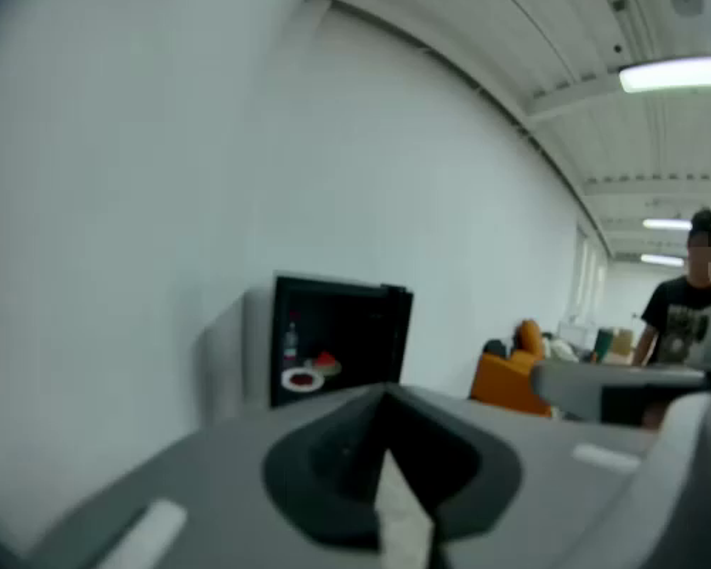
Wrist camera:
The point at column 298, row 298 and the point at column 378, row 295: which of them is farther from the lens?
point at column 298, row 298
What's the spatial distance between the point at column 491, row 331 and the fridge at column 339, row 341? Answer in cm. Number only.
133.3
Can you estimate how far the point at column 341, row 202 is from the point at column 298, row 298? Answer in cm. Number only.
48.8
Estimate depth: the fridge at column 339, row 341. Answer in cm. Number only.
93.3
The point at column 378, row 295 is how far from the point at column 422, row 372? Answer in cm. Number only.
90.6
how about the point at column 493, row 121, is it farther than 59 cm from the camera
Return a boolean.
true
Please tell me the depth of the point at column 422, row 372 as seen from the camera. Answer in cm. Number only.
128.8
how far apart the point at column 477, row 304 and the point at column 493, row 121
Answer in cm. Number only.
156.6
